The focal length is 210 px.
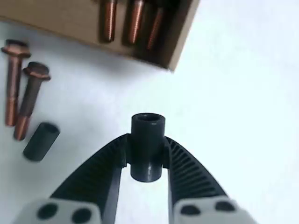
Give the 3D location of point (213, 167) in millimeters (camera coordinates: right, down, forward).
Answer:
(57, 53, 201)

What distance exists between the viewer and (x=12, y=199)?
0.696ft

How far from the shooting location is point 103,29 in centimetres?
16.6

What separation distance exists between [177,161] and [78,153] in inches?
4.81

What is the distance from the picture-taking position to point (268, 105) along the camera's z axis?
0.186m

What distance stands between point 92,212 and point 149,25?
137 mm

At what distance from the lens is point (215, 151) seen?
0.197 m

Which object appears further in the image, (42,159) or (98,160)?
(42,159)

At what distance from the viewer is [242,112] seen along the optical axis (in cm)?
18.7

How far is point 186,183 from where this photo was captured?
9.3 centimetres

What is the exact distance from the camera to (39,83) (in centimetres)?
17.3

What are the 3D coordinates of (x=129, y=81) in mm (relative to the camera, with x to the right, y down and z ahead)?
(-21, -26, 181)

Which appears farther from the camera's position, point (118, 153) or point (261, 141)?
point (261, 141)

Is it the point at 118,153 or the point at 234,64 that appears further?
the point at 234,64

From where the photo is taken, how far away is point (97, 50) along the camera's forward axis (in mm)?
174

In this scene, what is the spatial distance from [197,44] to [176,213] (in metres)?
0.137

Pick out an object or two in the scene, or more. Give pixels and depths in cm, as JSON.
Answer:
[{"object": "cardboard box", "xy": [70, 19], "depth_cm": 16.3}, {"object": "upright black sleeve", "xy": [148, 125], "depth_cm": 11.8}]
